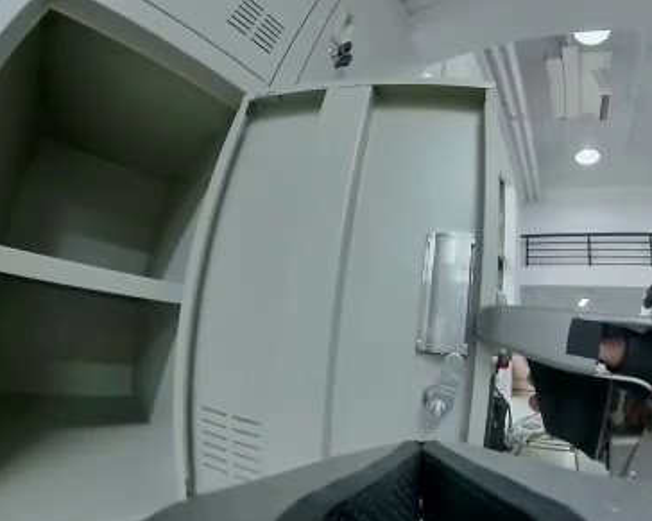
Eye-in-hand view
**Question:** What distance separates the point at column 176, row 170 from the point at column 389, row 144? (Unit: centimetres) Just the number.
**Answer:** 47.3

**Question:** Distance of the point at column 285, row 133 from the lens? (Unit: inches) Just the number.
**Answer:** 10.8

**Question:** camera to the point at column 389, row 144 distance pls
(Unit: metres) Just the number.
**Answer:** 0.226

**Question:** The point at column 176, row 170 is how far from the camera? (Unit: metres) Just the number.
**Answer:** 0.538

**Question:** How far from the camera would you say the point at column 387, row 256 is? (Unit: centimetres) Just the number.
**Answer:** 19.7

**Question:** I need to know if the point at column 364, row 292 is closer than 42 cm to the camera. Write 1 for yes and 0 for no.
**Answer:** 1

